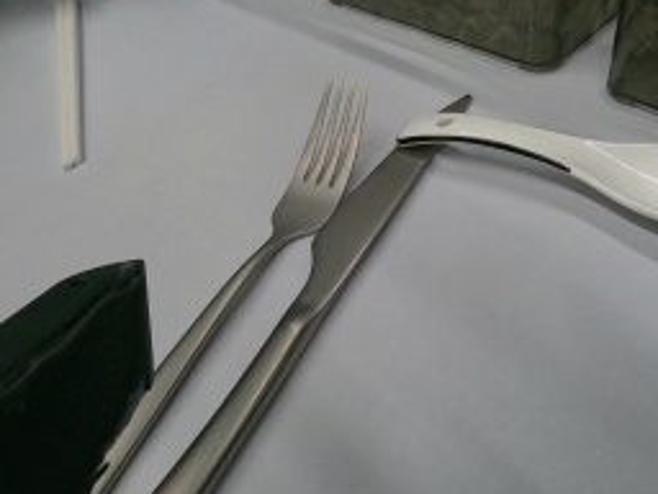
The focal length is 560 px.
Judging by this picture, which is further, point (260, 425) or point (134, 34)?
point (134, 34)

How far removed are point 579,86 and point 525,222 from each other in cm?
7.9

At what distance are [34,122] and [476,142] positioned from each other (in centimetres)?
23.3

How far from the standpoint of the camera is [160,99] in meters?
0.287

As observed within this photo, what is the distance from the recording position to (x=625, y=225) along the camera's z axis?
0.171 metres

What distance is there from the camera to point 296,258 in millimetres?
193

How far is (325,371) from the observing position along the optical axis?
163mm

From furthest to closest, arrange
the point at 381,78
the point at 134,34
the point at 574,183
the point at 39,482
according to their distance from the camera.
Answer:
the point at 134,34 → the point at 381,78 → the point at 574,183 → the point at 39,482

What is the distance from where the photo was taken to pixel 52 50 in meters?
0.355

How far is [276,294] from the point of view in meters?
0.186

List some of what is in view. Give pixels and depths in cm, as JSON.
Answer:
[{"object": "white spoon", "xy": [649, 171], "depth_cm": 17.2}, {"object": "steel fork", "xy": [312, 186], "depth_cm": 21.3}]

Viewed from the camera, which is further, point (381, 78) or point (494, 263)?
point (381, 78)

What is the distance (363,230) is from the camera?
19.2 centimetres

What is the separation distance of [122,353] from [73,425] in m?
0.012

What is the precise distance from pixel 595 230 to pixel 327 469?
109 mm

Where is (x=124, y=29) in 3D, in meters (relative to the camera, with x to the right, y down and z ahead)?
(-0.127, -0.136, 0.353)

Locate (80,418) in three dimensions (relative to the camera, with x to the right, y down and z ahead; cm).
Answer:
(-3.0, 2.1, 7.0)

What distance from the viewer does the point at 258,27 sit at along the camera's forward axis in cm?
31.6
